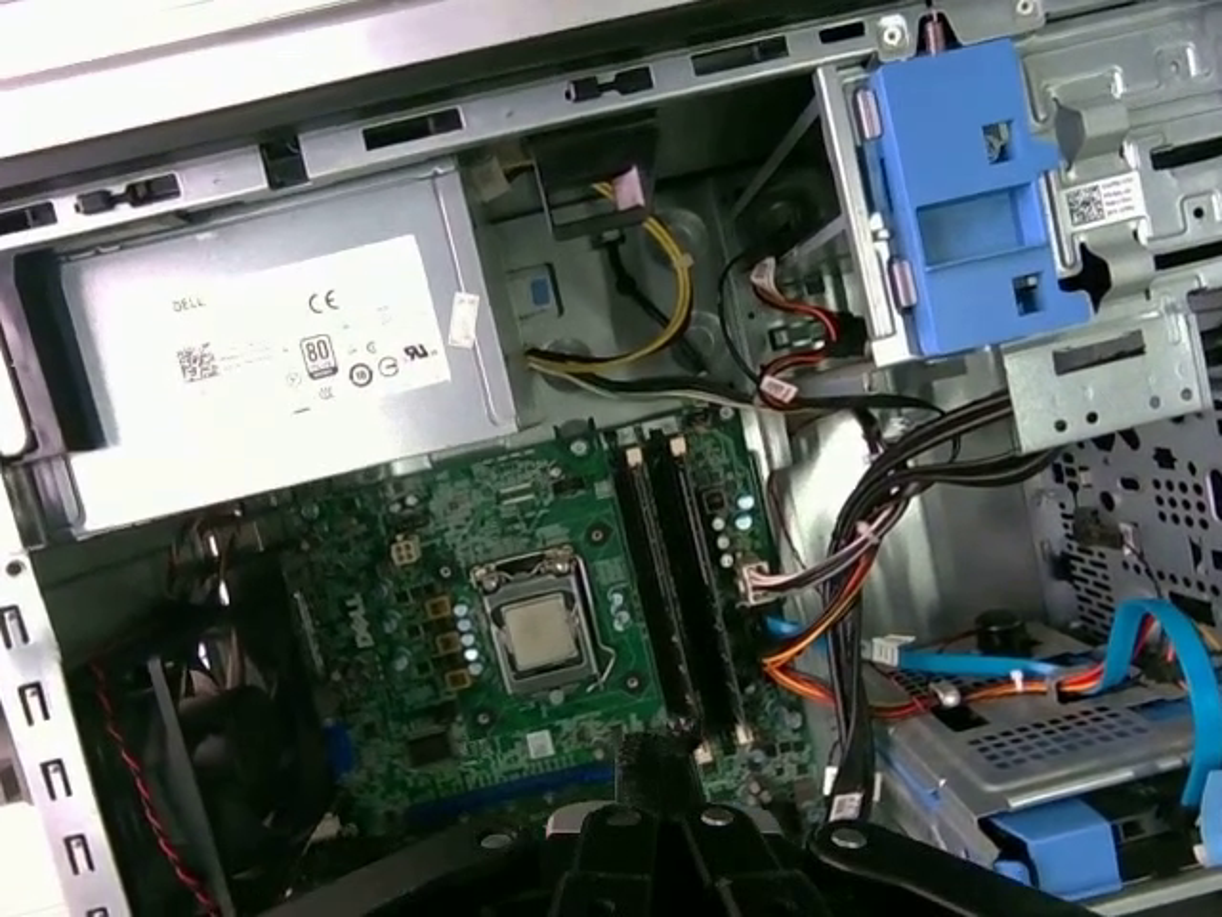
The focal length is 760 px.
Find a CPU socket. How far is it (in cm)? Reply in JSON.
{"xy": [537, 593], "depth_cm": 36.3}
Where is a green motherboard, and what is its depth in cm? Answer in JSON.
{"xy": [485, 600], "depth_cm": 36.2}
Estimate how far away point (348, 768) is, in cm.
36.8
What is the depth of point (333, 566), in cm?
36.4
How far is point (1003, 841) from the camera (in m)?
0.25
